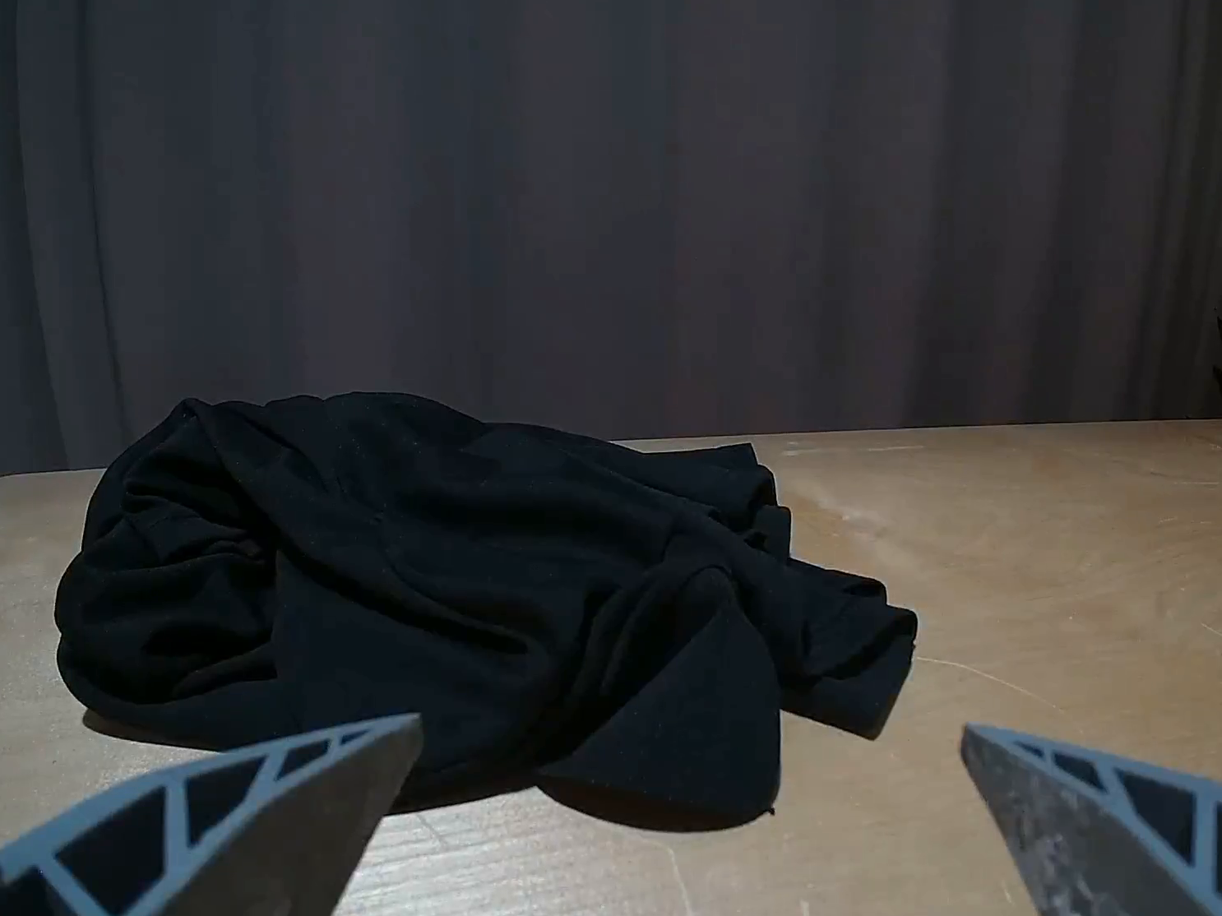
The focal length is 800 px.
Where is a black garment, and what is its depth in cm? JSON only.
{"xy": [449, 584], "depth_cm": 22.7}
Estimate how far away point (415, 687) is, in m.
0.220
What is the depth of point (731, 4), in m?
0.948
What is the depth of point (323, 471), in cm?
26.5
